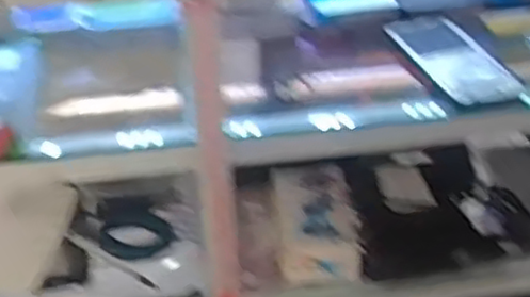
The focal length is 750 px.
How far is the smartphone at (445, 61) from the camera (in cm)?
71.9
